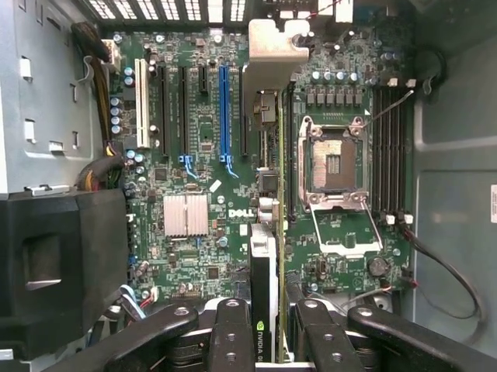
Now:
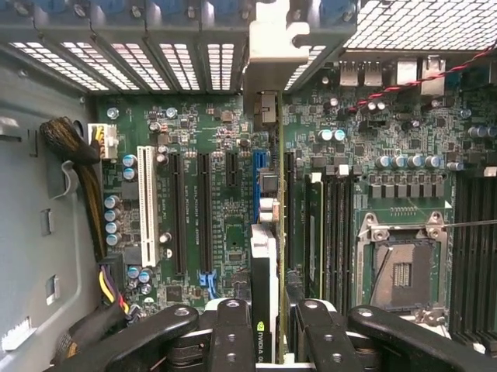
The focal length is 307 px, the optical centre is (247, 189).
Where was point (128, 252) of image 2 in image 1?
[127, 140]
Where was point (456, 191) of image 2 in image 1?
[372, 101]
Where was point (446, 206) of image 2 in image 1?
[366, 113]
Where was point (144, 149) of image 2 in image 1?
[139, 61]
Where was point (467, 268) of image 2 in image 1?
[383, 160]
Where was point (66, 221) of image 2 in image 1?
[84, 102]
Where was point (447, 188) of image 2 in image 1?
[366, 99]
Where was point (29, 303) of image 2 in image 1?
[63, 135]
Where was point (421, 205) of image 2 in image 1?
[346, 112]
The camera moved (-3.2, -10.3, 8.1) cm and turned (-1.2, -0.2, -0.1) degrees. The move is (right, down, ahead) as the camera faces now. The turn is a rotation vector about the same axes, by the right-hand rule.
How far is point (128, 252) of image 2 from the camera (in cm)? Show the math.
Match in image 1: (127, 140)
Lens distortion: small
Corrected for the turn = (127, 140) rotated by (1.2, 0.2, 0.1) degrees = (128, 133)
Shift in y = 133 - 252 = -119 px
Pixels from centre = 133 - 189 = -56 px
Depth = (focal length * move down - pixels from centre * move ahead) / shift = (307 * (-10.3) - (-56) * 8.1) / (-119) = (-3162.1 - (-453.6)) / (-119) = -2708.5 / (-119) = 22.8 cm
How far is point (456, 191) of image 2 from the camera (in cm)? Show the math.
Match in image 1: (372, 101)
Lens distortion: small
Corrected for the turn = (372, 101) rotated by (1.2, 0.2, 0.1) degrees = (374, 94)
Shift in y = 94 - 191 = -97 px
Pixels from centre = 94 - 189 = -95 px
Depth = (focal length * move down - pixels from centre * move ahead) / shift = (307 * (-10.3) - (-95) * 8.1) / (-97) = (-3162.1 - (-769.5)) / (-97) = -2392.6 / (-97) = 24.7 cm
